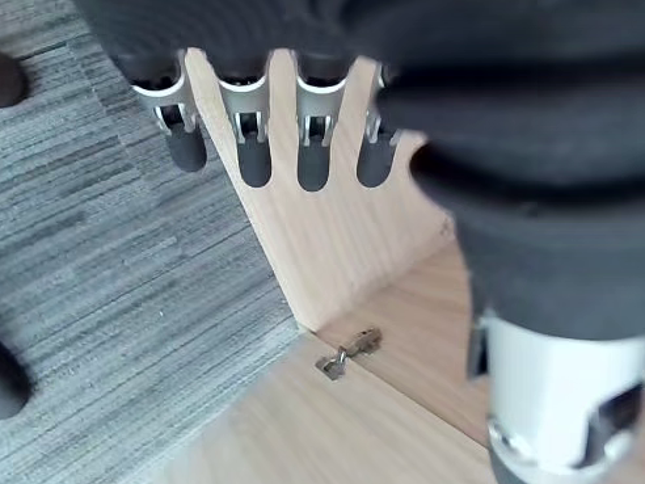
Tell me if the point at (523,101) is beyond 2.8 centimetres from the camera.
yes

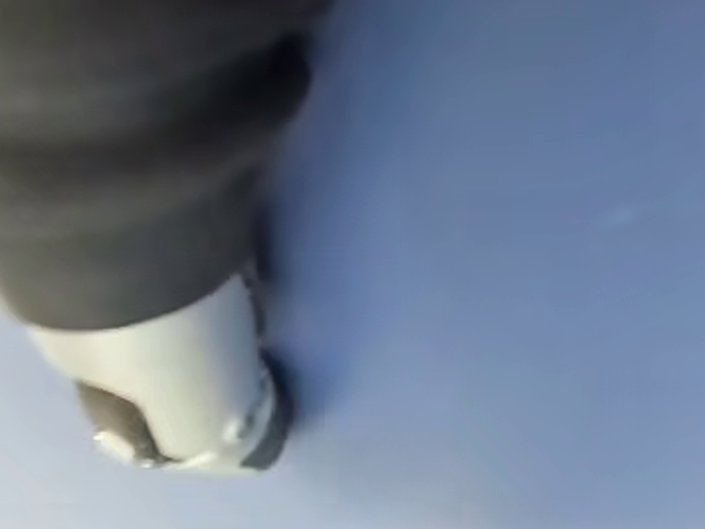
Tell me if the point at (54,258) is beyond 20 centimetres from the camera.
no

